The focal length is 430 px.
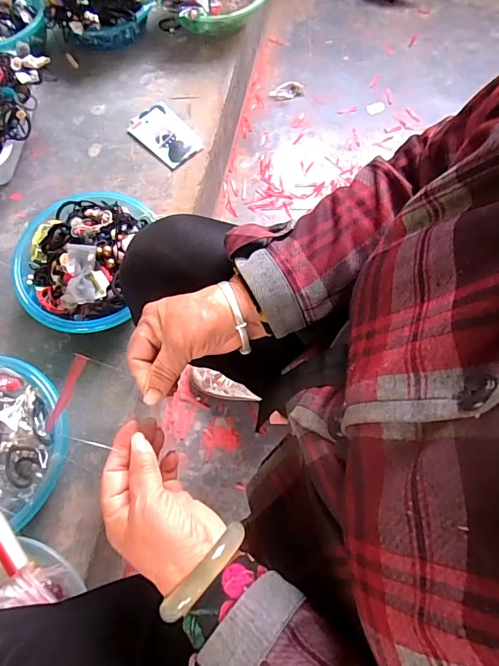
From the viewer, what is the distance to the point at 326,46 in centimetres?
115.2

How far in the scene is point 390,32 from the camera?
116.4cm

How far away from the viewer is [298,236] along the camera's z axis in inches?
14.07

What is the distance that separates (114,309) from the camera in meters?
0.574

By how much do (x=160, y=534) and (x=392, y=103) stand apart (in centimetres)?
115.3

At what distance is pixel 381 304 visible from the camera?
0.254m

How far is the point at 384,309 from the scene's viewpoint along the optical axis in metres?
0.251

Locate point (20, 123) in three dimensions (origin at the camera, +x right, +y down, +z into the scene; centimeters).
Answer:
(-39.2, -36.0, 67.5)

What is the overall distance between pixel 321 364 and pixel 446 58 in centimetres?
124.0

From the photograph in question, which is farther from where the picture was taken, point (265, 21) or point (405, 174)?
point (265, 21)

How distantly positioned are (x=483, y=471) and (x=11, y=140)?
792 mm

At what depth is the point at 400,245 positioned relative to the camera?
25.9 centimetres

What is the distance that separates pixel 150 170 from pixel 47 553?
601mm

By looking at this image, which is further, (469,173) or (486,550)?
(469,173)

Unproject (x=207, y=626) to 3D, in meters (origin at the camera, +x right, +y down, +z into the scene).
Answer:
(-0.027, 0.178, 0.284)

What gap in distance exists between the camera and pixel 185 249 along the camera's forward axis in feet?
1.300

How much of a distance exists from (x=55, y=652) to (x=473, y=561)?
0.363 meters

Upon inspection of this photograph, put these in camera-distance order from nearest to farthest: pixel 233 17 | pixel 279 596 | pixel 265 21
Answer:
pixel 279 596, pixel 233 17, pixel 265 21

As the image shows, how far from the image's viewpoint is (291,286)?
34.5 centimetres

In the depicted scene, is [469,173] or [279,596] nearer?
[469,173]

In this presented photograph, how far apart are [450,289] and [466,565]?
114mm

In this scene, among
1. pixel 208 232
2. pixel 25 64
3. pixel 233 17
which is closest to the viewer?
pixel 208 232

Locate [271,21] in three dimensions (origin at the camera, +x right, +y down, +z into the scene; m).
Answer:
(0.062, -0.898, 1.152)
